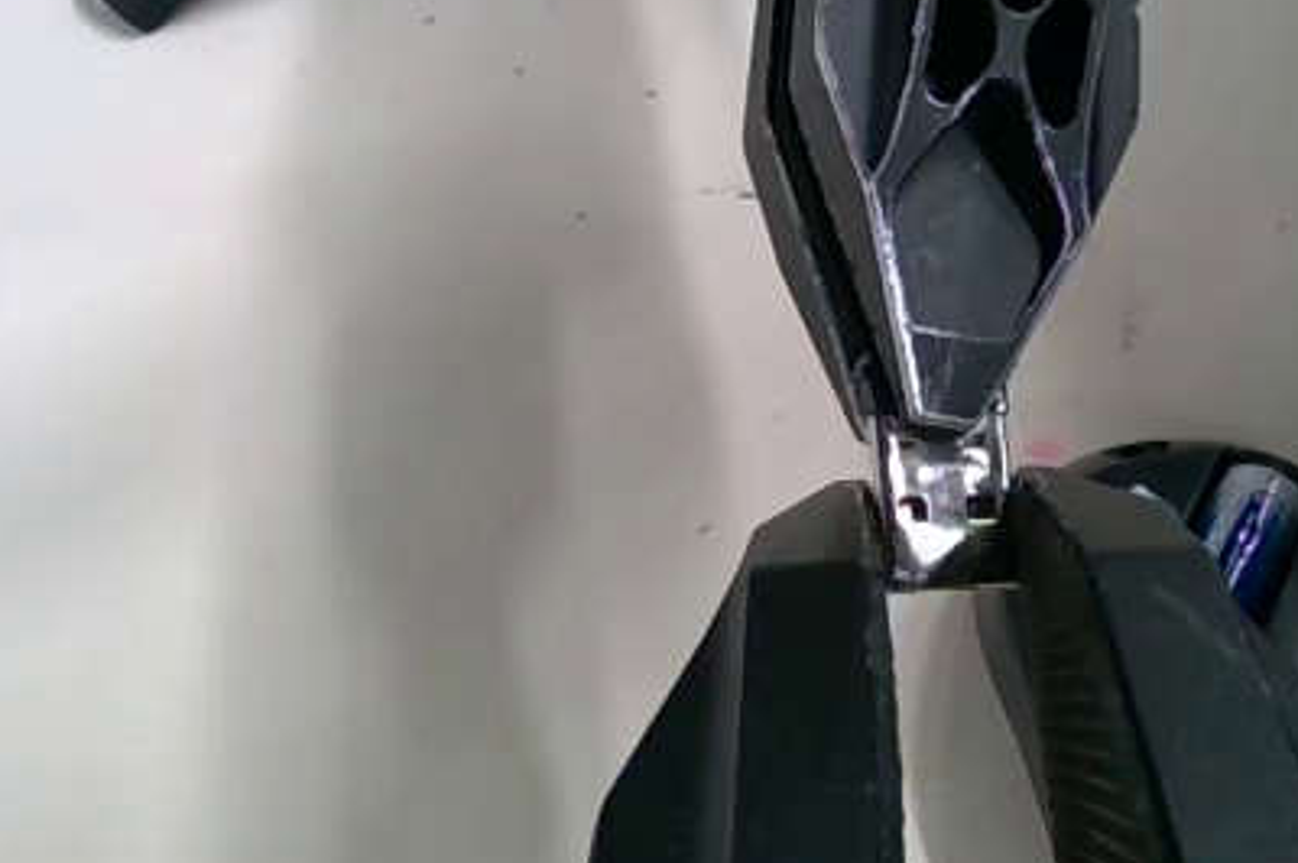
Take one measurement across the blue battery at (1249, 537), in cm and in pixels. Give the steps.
Actual size ~ 1.2 cm
Edge pixels: (1205, 515), (1289, 557)
Apparent size = sqrt((1289 - 1205)**2 + (557 - 515)**2) = 94 px
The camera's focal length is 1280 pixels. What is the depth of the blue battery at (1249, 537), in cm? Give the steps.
Depth = focal length * actual size / apparent size = 1280 * 1.2 / 94 = 16.3 cm
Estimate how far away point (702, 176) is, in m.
0.251
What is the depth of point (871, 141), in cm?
9.5
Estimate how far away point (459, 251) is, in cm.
24.8
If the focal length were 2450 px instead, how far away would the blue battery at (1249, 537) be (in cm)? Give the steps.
Depth = focal length * actual size / apparent size = 2450 * 1.2 / 94 = 31.3 cm
